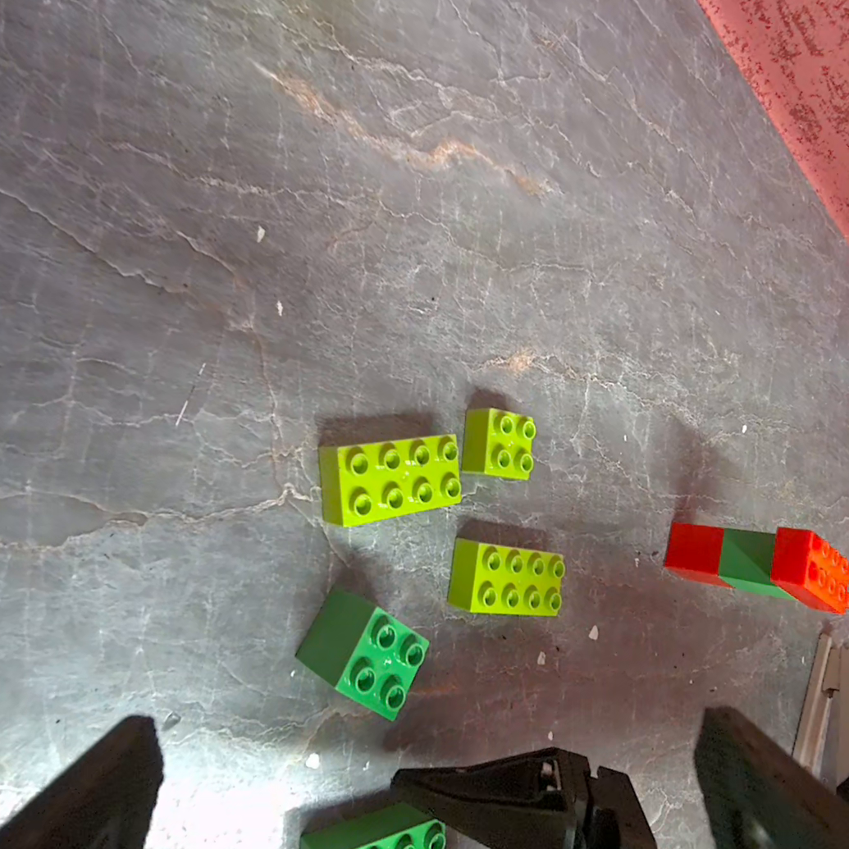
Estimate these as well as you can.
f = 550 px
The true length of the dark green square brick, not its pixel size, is 5 cm.
